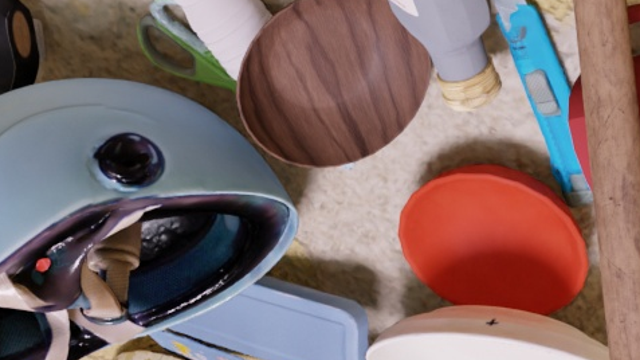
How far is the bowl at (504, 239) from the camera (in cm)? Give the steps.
Opposite edges: (399, 239), (584, 240)
Real size ≈ 11.9 cm
Size in the image = √((584 − 399)² + (240 − 239)²) = 185 px
Focal length ≈ 1230 px
Distance = focal length × real size ÷ size in the image = 1230 × 11.9 ÷ 185 = 79.1 cm
